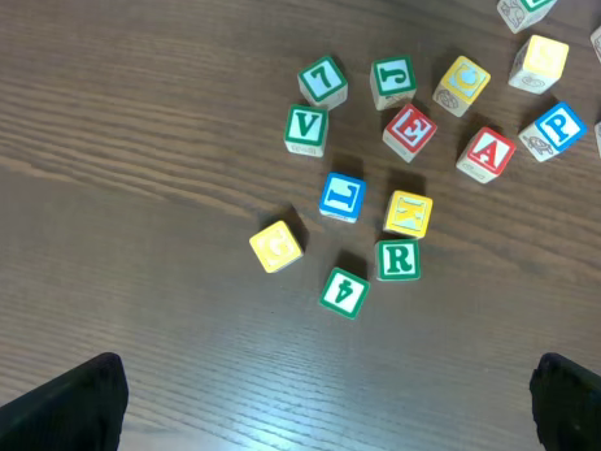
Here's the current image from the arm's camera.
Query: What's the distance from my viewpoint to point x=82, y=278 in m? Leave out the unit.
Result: 0.364
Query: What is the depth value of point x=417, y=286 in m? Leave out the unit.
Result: 0.337
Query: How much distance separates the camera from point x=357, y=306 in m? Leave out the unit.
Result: 0.311
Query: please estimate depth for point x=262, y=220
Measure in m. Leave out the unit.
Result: 0.355
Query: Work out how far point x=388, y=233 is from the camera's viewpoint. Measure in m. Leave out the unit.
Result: 0.343
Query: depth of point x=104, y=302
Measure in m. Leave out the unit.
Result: 0.360
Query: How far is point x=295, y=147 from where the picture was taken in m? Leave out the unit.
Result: 0.339
